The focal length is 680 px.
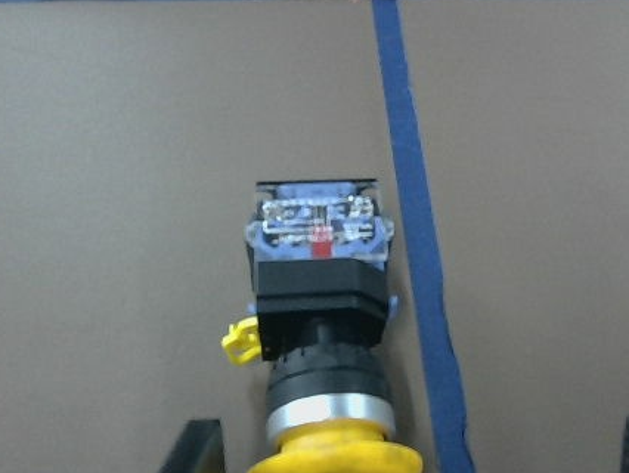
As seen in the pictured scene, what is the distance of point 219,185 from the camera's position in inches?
8.53

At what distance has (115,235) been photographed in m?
0.206

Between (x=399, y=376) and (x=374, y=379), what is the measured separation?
3.1 centimetres

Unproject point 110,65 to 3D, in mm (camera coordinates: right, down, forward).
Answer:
(-70, -58, 245)

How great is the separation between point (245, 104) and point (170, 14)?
5.2 centimetres

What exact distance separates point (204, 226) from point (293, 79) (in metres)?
0.068

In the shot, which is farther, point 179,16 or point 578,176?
point 179,16

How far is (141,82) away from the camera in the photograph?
0.791 feet

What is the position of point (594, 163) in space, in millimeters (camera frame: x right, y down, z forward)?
(93, -25, 225)

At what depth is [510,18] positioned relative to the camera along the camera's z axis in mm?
263

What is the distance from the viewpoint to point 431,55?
252 mm

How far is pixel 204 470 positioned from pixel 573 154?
6.47 inches

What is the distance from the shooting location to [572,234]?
20.8 centimetres

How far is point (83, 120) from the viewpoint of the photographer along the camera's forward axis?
23.1 cm

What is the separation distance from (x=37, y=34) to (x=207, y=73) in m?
0.062

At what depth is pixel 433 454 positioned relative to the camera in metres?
0.170

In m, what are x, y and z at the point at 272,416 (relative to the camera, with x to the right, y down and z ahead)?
(-0.009, 0.040, 0.151)

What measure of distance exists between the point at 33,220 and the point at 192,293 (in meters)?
0.054

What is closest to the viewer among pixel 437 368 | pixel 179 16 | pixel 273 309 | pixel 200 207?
pixel 273 309

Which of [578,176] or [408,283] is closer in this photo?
[408,283]

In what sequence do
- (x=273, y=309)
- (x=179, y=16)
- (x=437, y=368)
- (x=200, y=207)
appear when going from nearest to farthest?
(x=273, y=309)
(x=437, y=368)
(x=200, y=207)
(x=179, y=16)

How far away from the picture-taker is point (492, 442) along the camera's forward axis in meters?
0.171
